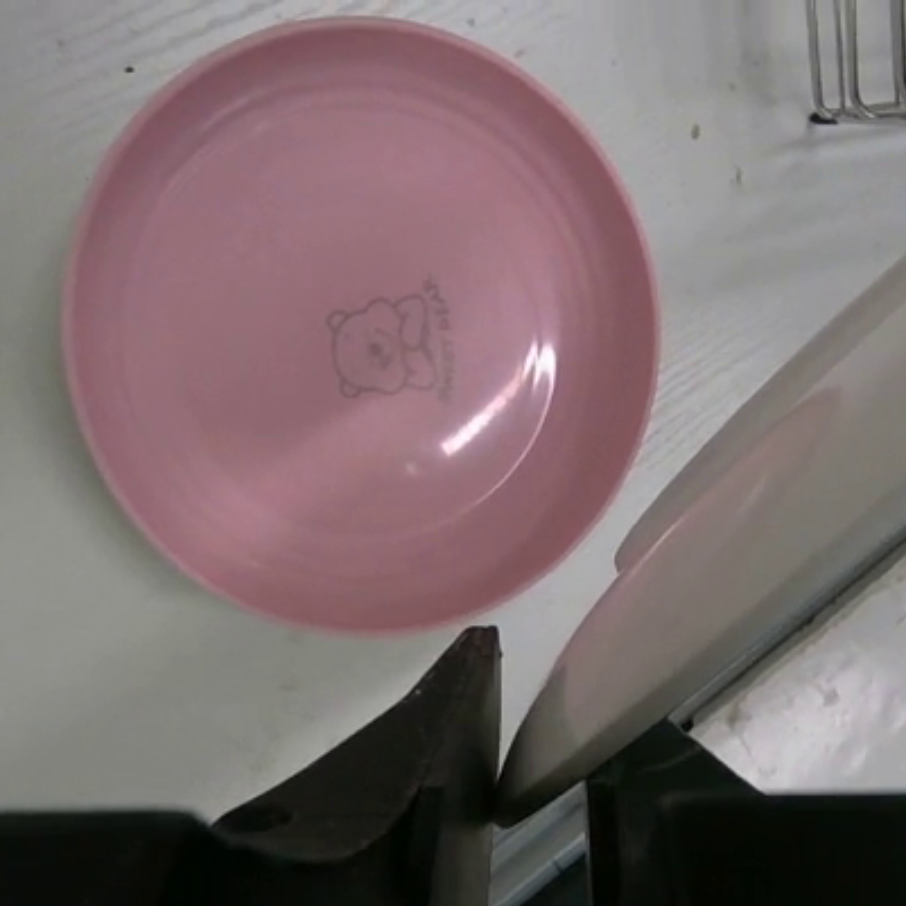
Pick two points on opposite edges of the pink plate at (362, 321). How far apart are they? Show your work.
Actual size ~ 19.5 cm
Edges: (64, 325), (656, 325)
Apparent size = 656 - 64 = 592 px
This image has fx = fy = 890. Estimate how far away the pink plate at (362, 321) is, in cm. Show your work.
Distance from the camera = focal length * actual size / apparent size = 890 * 19.5 / 592 = 29.3 cm
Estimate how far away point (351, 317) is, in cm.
30.9
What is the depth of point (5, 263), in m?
0.266
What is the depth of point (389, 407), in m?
0.321
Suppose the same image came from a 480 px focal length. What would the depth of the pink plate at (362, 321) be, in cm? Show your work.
Distance from the camera = focal length * actual size / apparent size = 480 * 19.5 / 592 = 15.8 cm
